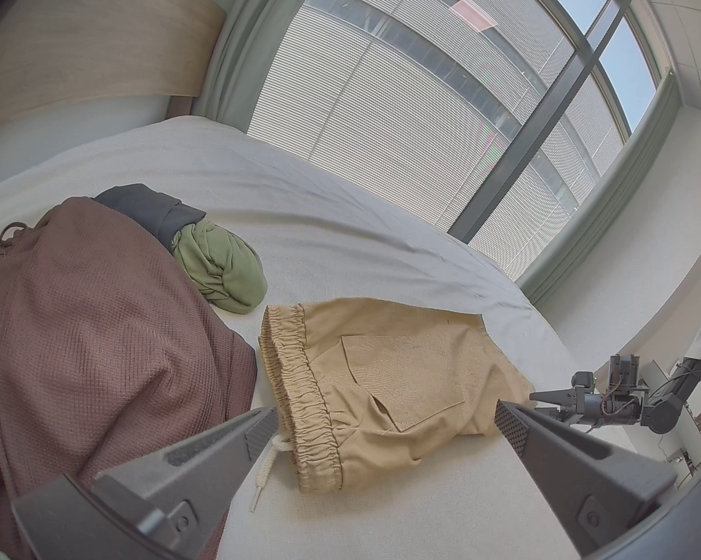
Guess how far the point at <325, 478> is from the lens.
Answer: 0.128 m.
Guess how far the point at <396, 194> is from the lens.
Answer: 1.283 m.
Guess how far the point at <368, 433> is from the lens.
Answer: 0.153 m.
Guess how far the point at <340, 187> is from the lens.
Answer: 0.894 m.
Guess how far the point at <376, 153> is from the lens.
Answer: 1.132 m.
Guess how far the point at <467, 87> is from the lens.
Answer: 0.926 m.
